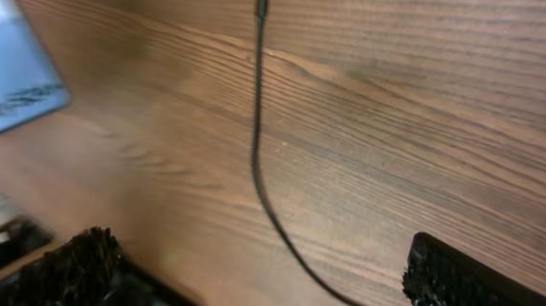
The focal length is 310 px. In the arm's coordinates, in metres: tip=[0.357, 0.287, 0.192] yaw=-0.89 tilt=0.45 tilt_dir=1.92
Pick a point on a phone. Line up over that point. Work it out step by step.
Phone: at (15, 88)
Where the gripper would land: (360, 118)
Error right in the image ≈ -0.167 m
Error up in the image ≈ 0.036 m
Image right, in the arm's axes = (cos(yaw), sin(yaw)) = (cos(-0.89), sin(-0.89)) = (0.629, -0.777)
Image up, in the arm's axes = (-sin(yaw), cos(yaw)) = (0.777, 0.629)
Move = error right * image right + error up * image up = -0.167 * (0.629, -0.777) + 0.036 * (0.777, 0.629) = (-0.077, 0.152) m
Goal = tip + move = (0.357, 0.287) + (-0.077, 0.152) = (0.280, 0.439) m
Length of the move = sqrt((-0.077)^2 + 0.152^2) = 0.170 m
Lined up before the move (within 0.02 m)? 0.170 >= 0.02, so no
